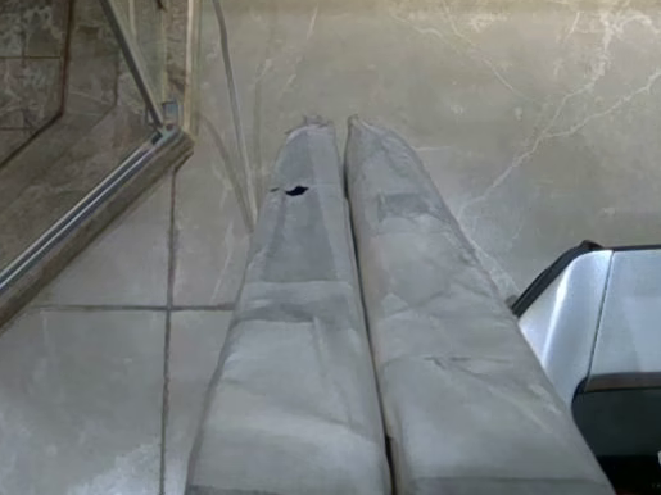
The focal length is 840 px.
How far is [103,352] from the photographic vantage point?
0.720 meters

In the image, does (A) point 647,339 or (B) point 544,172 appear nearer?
(A) point 647,339

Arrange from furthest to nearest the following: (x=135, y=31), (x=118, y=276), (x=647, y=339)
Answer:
(x=118, y=276)
(x=135, y=31)
(x=647, y=339)

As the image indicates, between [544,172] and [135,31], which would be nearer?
[135,31]

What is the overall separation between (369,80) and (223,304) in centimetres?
24.5

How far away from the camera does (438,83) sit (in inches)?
30.33

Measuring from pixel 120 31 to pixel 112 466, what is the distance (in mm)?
374

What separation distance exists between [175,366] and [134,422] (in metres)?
0.058

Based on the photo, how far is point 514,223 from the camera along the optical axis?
749 mm

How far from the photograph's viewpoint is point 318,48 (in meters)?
0.776

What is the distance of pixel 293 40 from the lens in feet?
2.549

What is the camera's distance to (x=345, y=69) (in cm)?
77.3

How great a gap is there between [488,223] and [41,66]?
17.01 inches

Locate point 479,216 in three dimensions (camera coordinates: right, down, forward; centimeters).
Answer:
(12.9, -2.9, 74.9)

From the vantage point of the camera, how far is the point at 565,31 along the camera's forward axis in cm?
78.1

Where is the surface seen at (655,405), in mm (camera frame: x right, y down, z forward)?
(200, 97, 544)

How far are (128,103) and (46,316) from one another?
0.668 feet

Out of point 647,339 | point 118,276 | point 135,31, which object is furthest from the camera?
point 118,276

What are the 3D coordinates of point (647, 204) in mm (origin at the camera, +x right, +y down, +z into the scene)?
(275, -39, 754)

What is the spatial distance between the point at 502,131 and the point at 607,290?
0.233m

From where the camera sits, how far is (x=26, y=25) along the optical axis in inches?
29.78

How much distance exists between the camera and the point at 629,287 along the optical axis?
1.893 feet

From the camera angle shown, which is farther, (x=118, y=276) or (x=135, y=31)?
(x=118, y=276)
